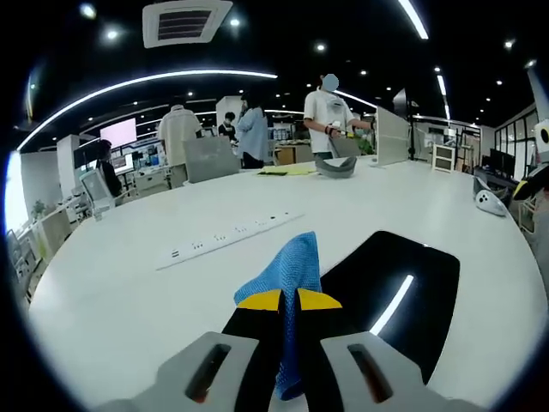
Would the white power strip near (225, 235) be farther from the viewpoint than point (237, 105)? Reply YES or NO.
NO
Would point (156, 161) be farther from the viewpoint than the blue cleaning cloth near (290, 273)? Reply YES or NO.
YES
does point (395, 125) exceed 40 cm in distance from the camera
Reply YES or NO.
YES
